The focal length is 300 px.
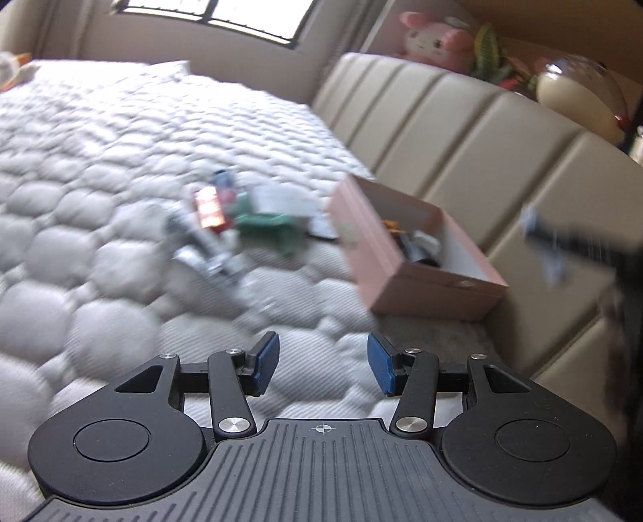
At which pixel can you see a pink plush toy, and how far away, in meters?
(438, 39), 0.903 meters

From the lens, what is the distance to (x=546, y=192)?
331 mm

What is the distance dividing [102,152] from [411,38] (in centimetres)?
128.6

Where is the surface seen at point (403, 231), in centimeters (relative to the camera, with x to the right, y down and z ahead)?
(13.8, -5.8, 50.1)

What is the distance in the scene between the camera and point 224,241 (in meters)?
0.295

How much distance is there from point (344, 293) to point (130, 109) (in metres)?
0.577

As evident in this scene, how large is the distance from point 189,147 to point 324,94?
91.0 cm

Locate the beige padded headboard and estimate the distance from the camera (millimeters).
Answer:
(461, 132), 488 millimeters

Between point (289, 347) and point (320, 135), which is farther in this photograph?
point (320, 135)

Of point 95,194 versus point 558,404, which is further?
point 95,194

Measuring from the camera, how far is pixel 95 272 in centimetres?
19.3

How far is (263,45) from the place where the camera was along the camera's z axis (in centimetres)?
165.1

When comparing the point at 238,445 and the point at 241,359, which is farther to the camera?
the point at 241,359

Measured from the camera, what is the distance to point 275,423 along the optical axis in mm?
62

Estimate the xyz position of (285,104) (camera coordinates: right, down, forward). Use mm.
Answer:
(-150, -644, 1083)

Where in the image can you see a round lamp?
[578,92]

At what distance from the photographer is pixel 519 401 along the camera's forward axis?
2.39 inches

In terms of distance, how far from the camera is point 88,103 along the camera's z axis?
416 mm

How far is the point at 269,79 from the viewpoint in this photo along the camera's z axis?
1.816m

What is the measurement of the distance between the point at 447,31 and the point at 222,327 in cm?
131.9

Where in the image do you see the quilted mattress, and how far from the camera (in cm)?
(100, 160), 30.2 cm

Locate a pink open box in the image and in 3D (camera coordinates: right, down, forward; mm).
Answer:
(406, 264), at (77, -1, 274)
